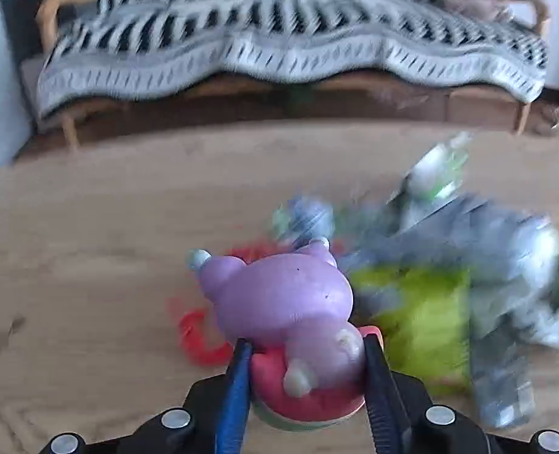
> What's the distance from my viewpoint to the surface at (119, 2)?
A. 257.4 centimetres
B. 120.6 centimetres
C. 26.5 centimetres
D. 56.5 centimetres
B. 120.6 centimetres
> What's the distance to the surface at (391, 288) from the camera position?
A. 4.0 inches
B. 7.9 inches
B. 7.9 inches
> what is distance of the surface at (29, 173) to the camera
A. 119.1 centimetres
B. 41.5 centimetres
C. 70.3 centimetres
B. 41.5 centimetres
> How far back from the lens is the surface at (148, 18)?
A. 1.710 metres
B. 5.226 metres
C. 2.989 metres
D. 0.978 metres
D. 0.978 metres
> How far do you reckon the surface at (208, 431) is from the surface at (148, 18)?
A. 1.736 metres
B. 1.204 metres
B. 1.204 metres
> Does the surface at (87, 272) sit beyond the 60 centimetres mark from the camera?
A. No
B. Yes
A. No
